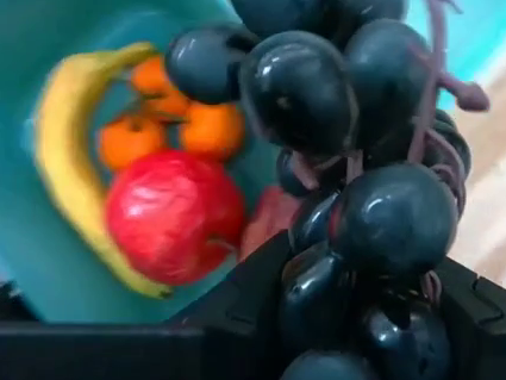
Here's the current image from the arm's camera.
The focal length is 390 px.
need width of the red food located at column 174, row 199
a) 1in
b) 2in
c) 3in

c

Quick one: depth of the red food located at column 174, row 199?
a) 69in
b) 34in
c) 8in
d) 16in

c

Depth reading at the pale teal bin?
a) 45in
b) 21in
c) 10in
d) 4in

c

